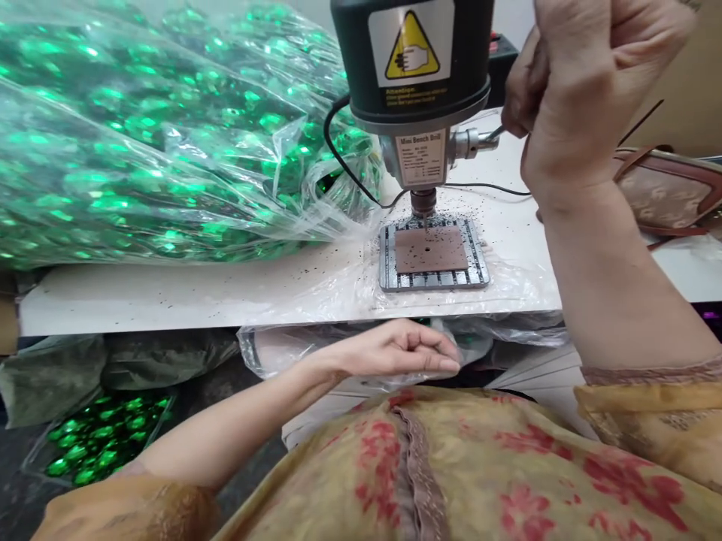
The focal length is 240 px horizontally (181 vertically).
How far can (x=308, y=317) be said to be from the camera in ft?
1.29

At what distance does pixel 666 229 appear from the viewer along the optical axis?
30.1cm

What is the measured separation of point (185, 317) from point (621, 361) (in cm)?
61.8

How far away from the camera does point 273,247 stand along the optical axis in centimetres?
40.7

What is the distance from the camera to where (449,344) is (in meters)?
0.21

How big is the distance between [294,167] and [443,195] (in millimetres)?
308

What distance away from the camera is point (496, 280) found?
0.35 m

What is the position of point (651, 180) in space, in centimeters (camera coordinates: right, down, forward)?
(42.3, -17.4, 29.7)

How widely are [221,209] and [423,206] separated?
235 millimetres

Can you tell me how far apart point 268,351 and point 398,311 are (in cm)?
30.5

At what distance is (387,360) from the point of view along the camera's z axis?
0.663ft

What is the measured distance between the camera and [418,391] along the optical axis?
33.0 centimetres

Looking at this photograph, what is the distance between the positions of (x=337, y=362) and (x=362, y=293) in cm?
18.7

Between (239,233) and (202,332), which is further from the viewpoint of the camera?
(202,332)

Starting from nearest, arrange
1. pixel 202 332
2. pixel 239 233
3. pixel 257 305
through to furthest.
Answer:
pixel 239 233 → pixel 257 305 → pixel 202 332

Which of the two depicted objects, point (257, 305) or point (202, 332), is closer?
point (257, 305)

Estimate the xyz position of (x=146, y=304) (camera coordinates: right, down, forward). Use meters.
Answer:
(-0.435, 0.093, 0.535)

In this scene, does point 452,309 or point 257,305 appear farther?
point 257,305

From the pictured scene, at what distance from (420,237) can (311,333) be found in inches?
12.90

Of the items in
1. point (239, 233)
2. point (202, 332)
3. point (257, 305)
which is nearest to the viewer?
point (239, 233)

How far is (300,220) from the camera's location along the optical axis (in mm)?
358

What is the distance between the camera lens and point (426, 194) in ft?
0.81

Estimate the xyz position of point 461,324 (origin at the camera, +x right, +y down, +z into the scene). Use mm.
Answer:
(179, 127, 400)
